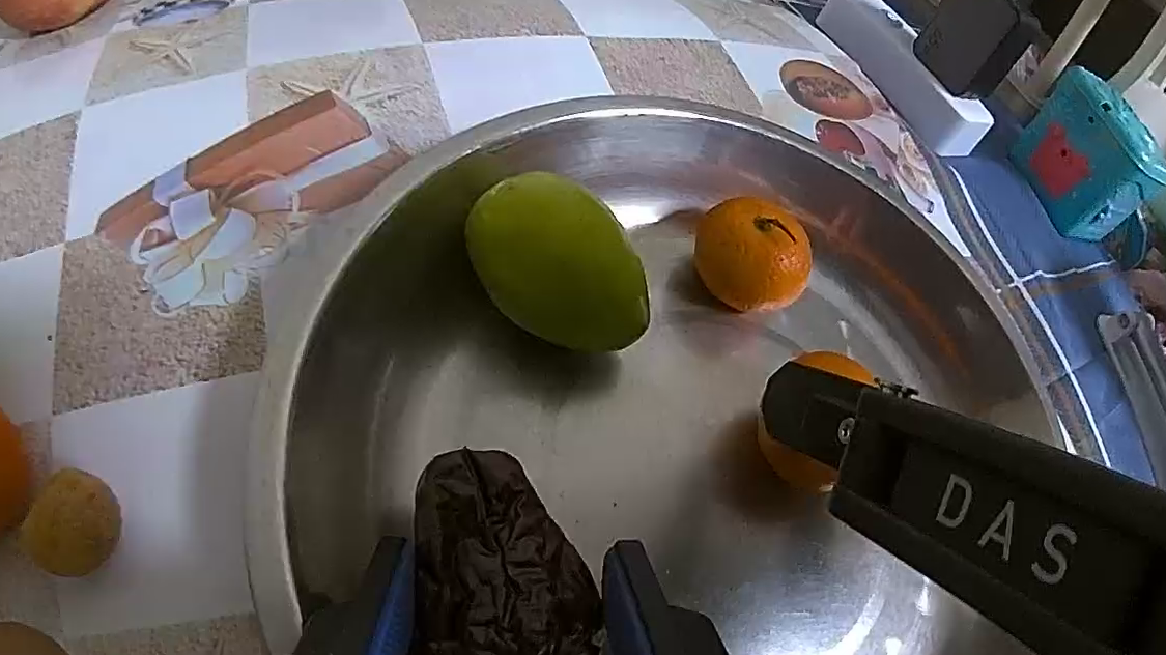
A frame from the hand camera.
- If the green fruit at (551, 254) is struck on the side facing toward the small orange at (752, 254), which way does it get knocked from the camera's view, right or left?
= left
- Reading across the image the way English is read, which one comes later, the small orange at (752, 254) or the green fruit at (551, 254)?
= the small orange
